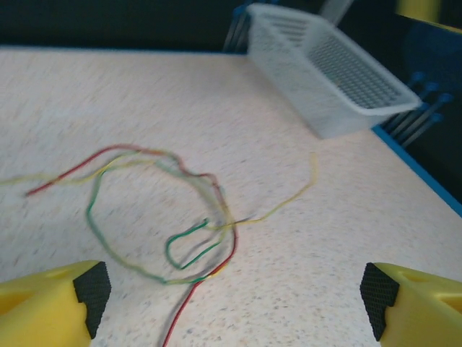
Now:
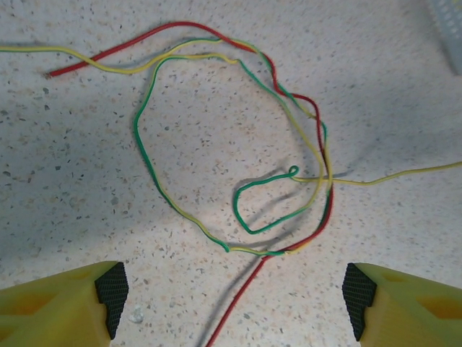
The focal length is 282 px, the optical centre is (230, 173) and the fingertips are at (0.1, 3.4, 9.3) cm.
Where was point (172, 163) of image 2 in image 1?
[117, 234]
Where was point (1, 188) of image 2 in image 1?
out of view
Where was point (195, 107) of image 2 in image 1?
[130, 196]
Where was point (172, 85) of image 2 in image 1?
[112, 185]
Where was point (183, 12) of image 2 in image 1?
[114, 141]
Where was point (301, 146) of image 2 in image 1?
[212, 206]
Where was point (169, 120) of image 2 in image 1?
[112, 207]
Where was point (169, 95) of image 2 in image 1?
[110, 192]
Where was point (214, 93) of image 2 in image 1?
[142, 185]
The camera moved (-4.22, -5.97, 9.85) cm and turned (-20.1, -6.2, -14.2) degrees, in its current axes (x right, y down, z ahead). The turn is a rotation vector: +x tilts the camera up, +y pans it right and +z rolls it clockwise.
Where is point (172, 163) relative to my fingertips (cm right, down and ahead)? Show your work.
Same point in image 1: (117, 234)
Lens distortion: small
Without the rotation = (117, 234) rotated by (20.1, 6.2, 14.2) degrees = (152, 109)
Parallax in y = 109 - 163 = -54 px
Pixels from centre = 109 - 173 = -64 px
Depth = (focal length · move down - pixels from centre · move ahead) / parallax = (282 · (-5.97) - (-64) · 9.85) / (-54) = (-1683.54 - (-630.4)) / (-54) = -1053.14 / (-54) = 19.5 cm
Right of the camera = (x - centre x) · depth / focal length = (172 - 230) · 19.5 / 282 = -4.0 cm
Down from the camera = (y - centre y) · depth / focal length = (163 - 173) · 19.5 / 282 = -0.7 cm
Offset = (right, down, depth) - fingertips = (-4.0, -0.7, 19.5) - (0.1, 3.4, 9.3) = (-4.1, -4.1, 10.2) cm
Between the fingers? no
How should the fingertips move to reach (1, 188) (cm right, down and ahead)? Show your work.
Same point in image 1: out of view, so can't triangulate
Estimated depth ≈ 15.8 cm
Right of the camera ≈ -13.0 cm
Down from the camera ≈ 0.9 cm
Offset = (right, down, depth) - fingertips = (-13.0, 0.9, 15.8) - (0.1, 3.4, 9.3) = (-13.1, -2.5, 6.5) cm
Between the fingers? no
